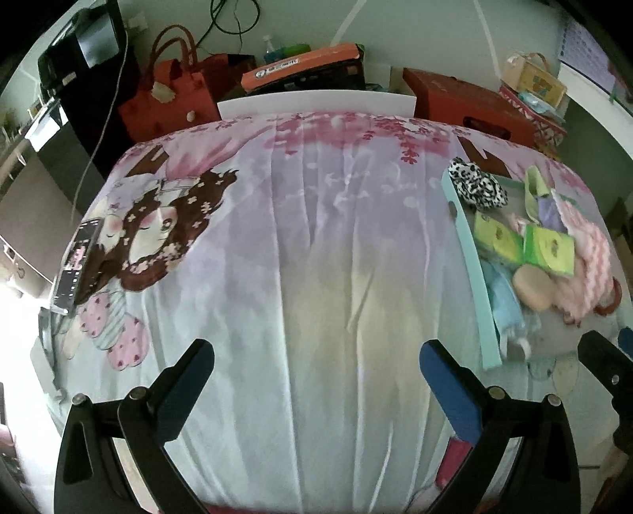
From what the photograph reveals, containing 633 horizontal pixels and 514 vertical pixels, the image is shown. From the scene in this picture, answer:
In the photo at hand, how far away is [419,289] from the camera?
0.659 ft

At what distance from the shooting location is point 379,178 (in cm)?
27.9

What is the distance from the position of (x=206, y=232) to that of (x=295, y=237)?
102 mm

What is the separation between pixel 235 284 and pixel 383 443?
0.183 meters

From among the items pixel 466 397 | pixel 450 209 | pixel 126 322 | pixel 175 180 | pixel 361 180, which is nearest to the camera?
pixel 466 397

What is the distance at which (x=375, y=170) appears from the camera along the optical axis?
287 mm

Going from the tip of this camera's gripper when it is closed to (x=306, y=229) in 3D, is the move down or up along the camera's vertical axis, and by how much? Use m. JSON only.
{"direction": "up", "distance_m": 0.077}

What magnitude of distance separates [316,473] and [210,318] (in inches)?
6.17

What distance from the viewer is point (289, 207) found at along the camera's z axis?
25.8cm

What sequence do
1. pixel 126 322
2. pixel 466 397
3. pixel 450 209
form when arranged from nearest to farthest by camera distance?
pixel 466 397
pixel 126 322
pixel 450 209

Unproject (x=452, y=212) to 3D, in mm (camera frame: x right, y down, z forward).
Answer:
(156, -68, 241)

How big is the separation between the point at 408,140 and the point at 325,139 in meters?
0.133

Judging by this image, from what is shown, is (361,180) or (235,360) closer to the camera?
(235,360)

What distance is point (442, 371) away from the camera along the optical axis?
0.083 m

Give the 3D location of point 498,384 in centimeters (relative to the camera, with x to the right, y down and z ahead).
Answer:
(15.9, 9.7, 15.0)

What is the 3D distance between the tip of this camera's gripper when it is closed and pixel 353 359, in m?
0.063

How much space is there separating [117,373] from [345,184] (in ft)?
1.101

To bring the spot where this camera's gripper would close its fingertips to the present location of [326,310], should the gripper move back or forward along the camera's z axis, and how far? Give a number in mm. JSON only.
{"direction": "forward", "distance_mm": 67}

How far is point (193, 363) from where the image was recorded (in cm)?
8.4

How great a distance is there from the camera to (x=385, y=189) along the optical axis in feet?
0.874

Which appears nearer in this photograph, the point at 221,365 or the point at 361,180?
the point at 221,365

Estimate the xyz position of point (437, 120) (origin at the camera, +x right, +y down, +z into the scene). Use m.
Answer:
(0.269, -0.332, 0.409)

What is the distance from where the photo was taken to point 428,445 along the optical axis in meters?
0.135

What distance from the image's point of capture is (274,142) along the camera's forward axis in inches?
13.05

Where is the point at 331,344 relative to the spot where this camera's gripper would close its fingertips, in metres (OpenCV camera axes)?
(0.013, 0.022, 0.053)

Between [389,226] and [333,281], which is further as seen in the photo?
[389,226]

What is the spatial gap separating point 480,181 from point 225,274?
0.279m
